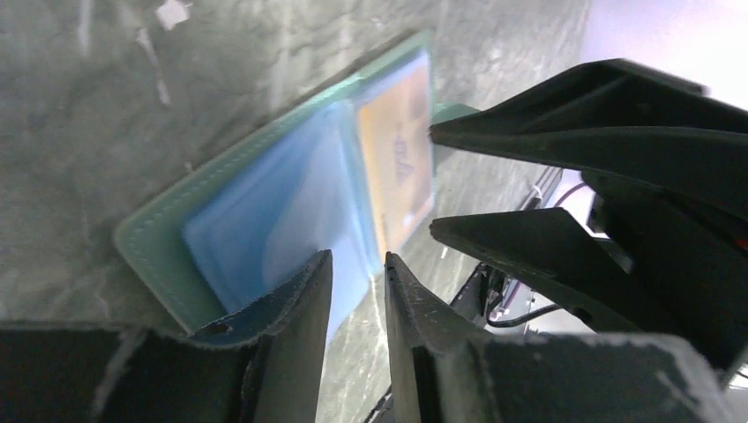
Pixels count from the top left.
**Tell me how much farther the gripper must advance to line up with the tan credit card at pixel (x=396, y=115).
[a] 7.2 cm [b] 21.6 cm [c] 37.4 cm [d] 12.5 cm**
[a]

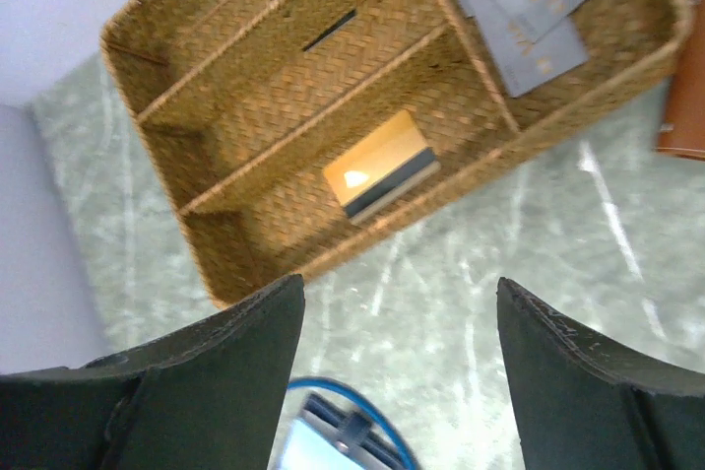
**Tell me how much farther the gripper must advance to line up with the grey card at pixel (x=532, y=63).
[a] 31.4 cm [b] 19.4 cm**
[b]

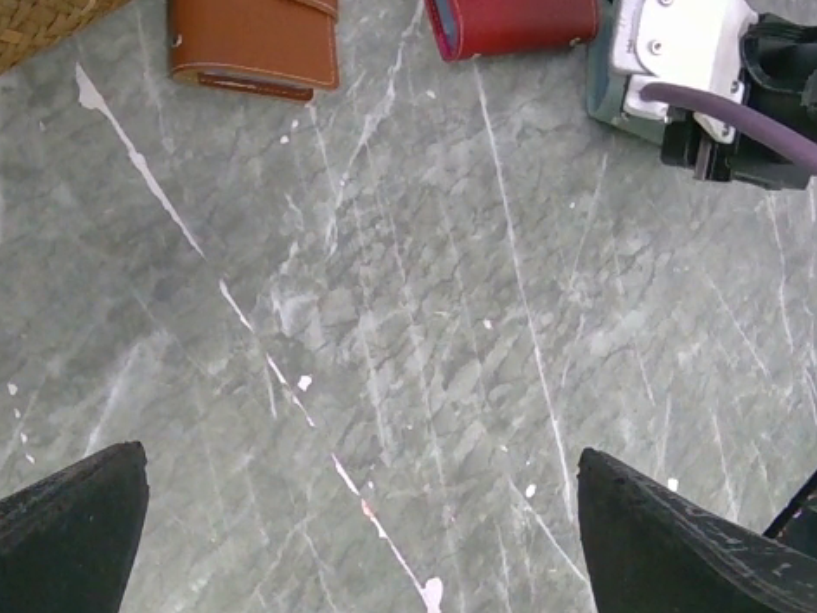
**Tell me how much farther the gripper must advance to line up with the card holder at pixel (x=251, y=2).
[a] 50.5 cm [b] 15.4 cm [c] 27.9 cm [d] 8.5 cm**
[c]

